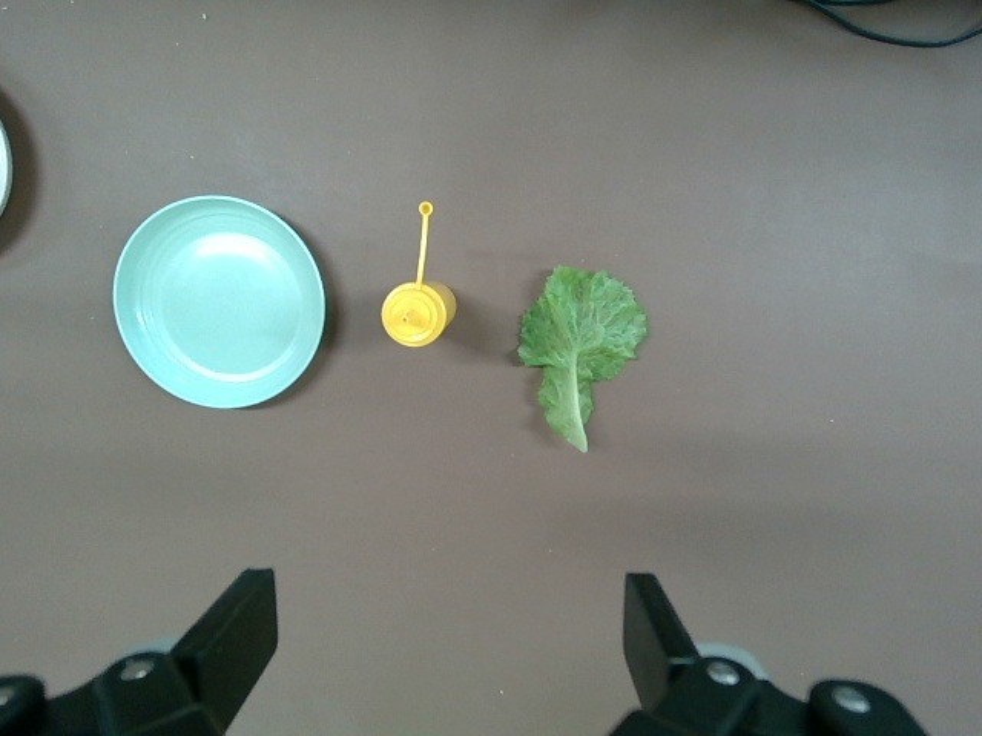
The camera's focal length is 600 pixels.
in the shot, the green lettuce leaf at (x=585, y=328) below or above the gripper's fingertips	above
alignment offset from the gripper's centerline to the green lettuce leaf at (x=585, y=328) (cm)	right: 10.0; up: 5.2
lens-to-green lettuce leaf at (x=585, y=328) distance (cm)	56.4
